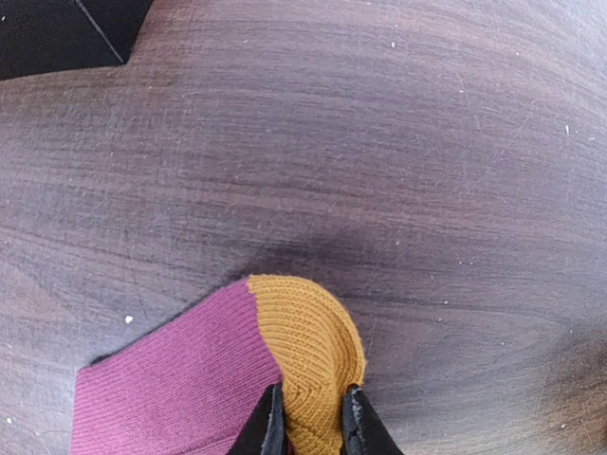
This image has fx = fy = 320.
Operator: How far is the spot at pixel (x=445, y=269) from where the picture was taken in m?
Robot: Close to 0.117m.
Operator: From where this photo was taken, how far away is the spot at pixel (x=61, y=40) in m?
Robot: That's 0.093m.
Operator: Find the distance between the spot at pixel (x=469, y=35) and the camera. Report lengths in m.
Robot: Roughly 0.133m from the viewpoint.
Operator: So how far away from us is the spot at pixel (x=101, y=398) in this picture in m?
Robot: It's roughly 0.096m from the lens.
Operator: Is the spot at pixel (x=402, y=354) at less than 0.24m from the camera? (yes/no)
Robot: yes
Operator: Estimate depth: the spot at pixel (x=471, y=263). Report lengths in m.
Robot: Depth: 0.118m.
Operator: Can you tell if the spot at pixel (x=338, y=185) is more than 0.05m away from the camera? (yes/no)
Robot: yes
